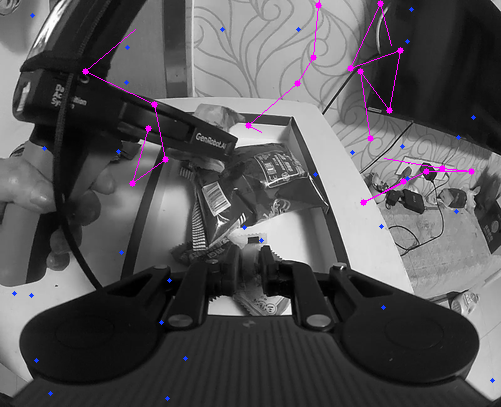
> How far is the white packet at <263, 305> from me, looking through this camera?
6 in
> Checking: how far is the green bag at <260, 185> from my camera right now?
8 in
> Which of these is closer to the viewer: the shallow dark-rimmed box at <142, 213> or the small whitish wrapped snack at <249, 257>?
The small whitish wrapped snack
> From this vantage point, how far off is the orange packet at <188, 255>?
7 in
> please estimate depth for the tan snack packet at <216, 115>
8 in
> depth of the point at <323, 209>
9 in
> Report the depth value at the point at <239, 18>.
17 in
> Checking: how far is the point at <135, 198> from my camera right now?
10 in
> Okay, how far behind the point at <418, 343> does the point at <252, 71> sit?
19 in
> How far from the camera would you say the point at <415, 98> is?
18 in
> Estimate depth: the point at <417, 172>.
30 in
